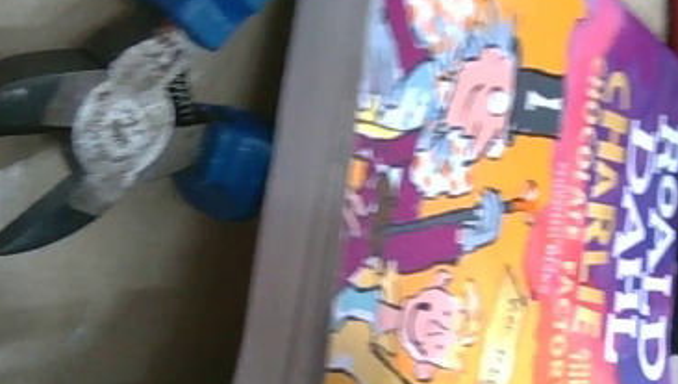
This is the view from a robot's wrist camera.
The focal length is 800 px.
Input: Find the real distance, not the image one, between the spot at column 628, row 160 and the spot at column 310, row 206.
Options: 3 cm | 14 cm | 7 cm
Output: 14 cm
Input: Out of the spot at column 310, row 206 and the spot at column 523, row 15, which one is the farther away?
Options: the spot at column 523, row 15 | the spot at column 310, row 206
Output: the spot at column 523, row 15
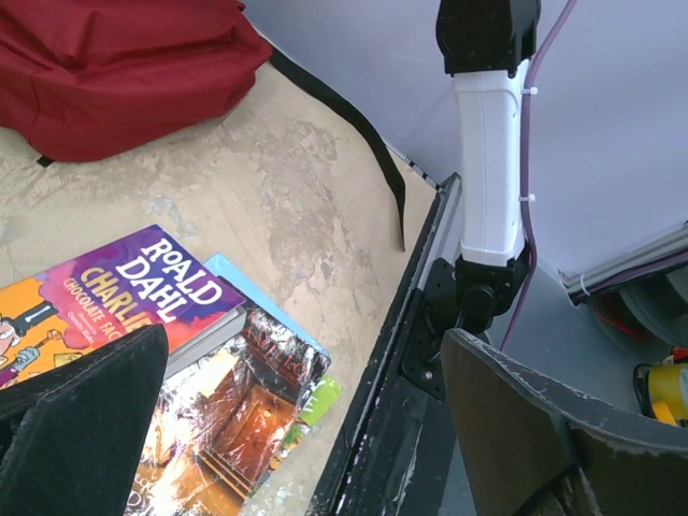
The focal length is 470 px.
Input: Find the real distance, not the image one, between the spot at column 670, row 374 and the spot at column 168, row 455.
Options: 44 cm | 82 cm
Output: 82 cm
Input: Out of the spot at column 190, row 67 and the spot at column 168, row 455, which one is the farther away?
Options: the spot at column 168, row 455 | the spot at column 190, row 67
Output: the spot at column 190, row 67
